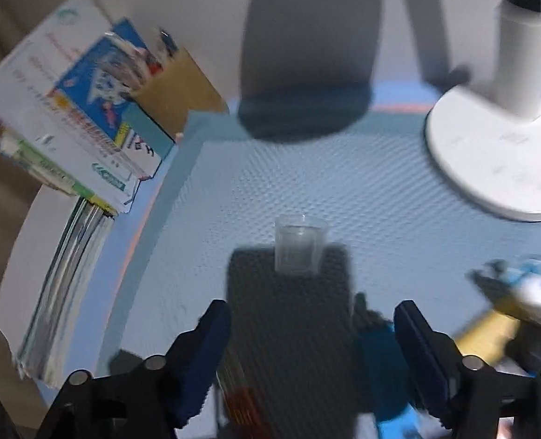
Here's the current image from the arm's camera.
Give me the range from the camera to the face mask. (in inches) No face mask visible
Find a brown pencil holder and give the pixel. column 180, row 92
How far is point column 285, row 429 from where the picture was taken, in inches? 5.4
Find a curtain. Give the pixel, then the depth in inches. No curtain in view
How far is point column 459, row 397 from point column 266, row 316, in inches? 5.5
